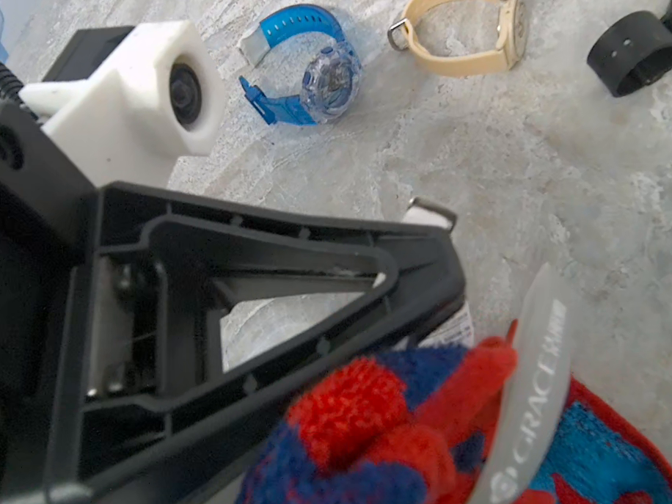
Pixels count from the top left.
Query: Along the viewing direction, how far away is pixel (x=285, y=426) in inches? Roughly is fine. Don't use digits.
Result: Three inches.
Query: What distance separates pixel (x=169, y=394) from the camera in inches? Roughly is fine. Don't use digits.
Result: Four inches.
Query: Report the depth value at pixel (x=240, y=208). In inches, please. Roughly is fine. Don't use digits.
Result: Four inches.
Query: Out of pixel (x=636, y=471) and pixel (x=501, y=103), which is closer in?
Result: Pixel (x=636, y=471).
Query: how far pixel (x=501, y=103) from pixel (x=121, y=378)
In inches, please. Roughly is fine. Don't use digits.
Result: Nine inches.
Query: What's the camera depth reading for pixel (x=121, y=378) in inches? Roughly is fine. Don't use digits.
Result: Four inches.
Query: Give the 3D distance separating pixel (x=240, y=208) and pixel (x=636, y=471). In inches, please. Roughly is fine. Don't use digits.
Result: Seven inches.
